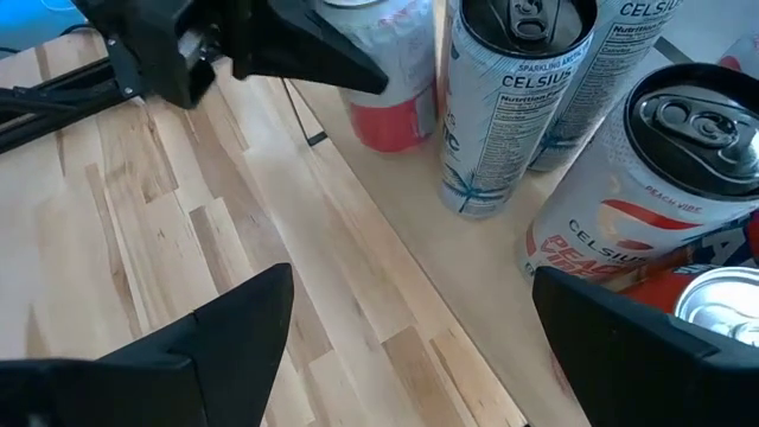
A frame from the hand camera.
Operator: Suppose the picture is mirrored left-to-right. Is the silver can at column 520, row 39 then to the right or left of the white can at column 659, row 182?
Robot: Right.
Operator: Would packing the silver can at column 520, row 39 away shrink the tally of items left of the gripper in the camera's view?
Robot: No.
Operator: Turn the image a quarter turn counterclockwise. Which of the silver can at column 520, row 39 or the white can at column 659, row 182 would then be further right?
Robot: The white can.
